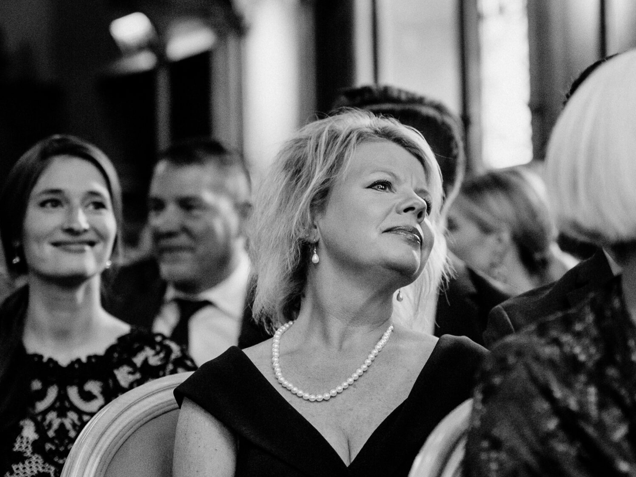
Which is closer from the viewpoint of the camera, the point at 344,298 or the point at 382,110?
the point at 344,298

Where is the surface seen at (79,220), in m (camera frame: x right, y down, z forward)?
(-0.52, -0.04, 2.75)

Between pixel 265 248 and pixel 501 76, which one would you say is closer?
pixel 265 248

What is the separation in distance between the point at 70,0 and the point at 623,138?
35.6 ft

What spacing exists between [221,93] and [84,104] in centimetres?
362

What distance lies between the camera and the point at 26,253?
2773 millimetres

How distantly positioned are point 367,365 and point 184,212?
6.98 ft

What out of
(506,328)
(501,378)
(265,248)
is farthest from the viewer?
(265,248)

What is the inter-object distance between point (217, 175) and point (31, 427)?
5.90ft

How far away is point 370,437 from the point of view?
1.97 m

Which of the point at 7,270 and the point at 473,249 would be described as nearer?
the point at 7,270

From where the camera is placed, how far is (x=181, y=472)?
1.97m

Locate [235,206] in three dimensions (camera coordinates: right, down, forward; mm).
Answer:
(-277, -106, 4273)

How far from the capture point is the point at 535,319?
1.96 m

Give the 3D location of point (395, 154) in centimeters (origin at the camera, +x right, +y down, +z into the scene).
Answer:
(14, -15, 225)

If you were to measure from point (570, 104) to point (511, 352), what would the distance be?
31cm

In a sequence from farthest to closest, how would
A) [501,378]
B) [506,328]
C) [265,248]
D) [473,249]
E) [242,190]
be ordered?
[242,190] > [473,249] > [265,248] > [506,328] > [501,378]

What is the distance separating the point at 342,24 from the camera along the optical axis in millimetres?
6682

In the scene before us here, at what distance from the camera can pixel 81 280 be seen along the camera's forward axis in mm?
2722

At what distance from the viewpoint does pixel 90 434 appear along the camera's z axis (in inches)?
78.3

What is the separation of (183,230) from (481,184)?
1.01 meters

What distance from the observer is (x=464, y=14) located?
19.5 ft

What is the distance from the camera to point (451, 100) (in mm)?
6564
